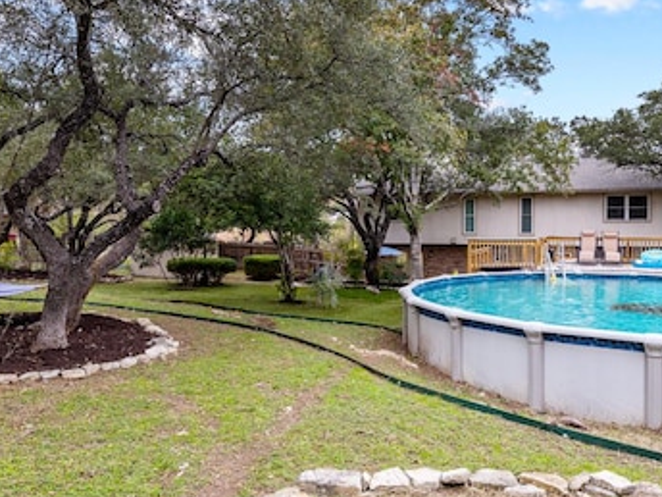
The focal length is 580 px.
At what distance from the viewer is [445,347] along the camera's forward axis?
8.15m

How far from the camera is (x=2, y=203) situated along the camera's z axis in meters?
8.29

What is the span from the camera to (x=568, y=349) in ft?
21.0

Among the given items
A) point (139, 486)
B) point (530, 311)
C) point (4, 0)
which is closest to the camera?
point (139, 486)

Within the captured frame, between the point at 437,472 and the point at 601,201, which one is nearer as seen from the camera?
the point at 437,472

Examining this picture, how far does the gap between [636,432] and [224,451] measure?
412 centimetres

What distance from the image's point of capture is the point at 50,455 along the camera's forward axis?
14.8 feet

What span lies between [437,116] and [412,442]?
7.53 m

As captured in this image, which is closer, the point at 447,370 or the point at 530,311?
the point at 447,370

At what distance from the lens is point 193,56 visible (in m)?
8.52

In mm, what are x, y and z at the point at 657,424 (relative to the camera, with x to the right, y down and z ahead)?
(3396, 1820, 5929)

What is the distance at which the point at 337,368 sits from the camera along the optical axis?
25.1 feet

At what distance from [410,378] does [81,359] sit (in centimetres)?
415

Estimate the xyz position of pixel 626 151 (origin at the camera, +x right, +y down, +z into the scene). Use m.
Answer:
(9.72, -3.21, 18.43)

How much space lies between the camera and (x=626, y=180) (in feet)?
65.9

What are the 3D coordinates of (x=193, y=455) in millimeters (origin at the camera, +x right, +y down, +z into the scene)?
(-1026, 1554, 4545)

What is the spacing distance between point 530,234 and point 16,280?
696 inches

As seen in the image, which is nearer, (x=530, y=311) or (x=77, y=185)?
(x=530, y=311)

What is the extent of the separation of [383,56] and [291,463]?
565cm

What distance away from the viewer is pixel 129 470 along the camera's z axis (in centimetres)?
421

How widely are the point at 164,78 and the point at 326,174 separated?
208 inches

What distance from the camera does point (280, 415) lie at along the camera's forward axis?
5.56 meters

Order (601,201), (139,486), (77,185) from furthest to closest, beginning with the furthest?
(601,201)
(77,185)
(139,486)
